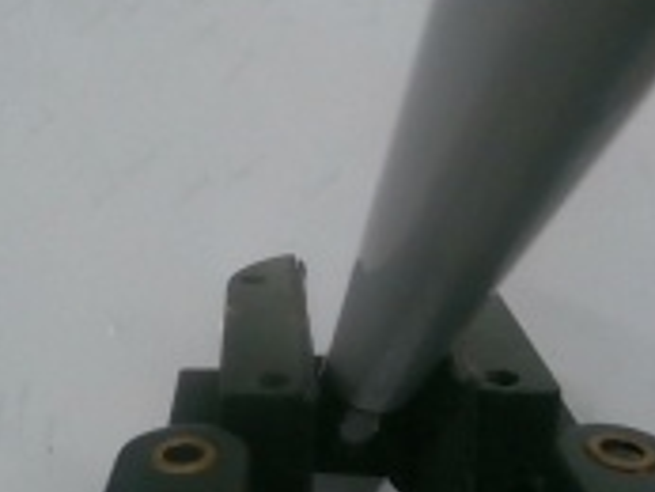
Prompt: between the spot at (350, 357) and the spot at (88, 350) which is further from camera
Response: spot at (88, 350)

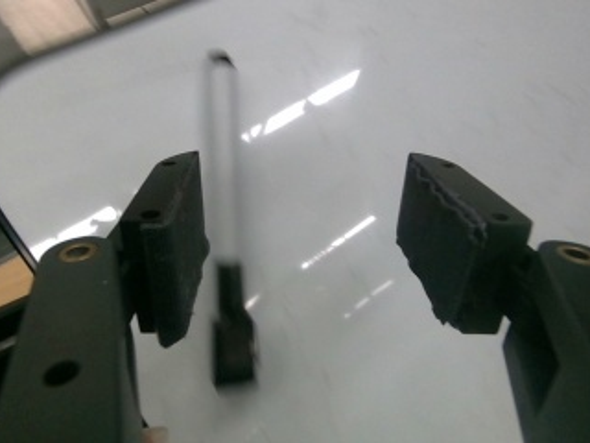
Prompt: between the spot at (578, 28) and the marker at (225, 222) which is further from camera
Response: spot at (578, 28)

